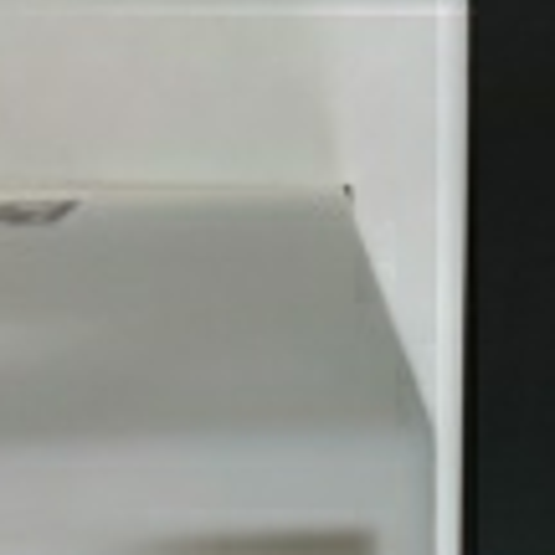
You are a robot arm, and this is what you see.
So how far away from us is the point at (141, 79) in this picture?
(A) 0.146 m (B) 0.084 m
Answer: A
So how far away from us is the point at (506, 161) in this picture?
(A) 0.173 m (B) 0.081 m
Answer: A
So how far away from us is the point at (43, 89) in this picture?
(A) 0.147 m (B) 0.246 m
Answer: A
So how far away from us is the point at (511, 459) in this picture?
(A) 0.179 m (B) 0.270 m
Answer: A
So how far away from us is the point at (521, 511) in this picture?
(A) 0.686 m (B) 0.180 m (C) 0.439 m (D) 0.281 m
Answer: B
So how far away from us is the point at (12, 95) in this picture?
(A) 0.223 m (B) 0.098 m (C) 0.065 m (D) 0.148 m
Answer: D
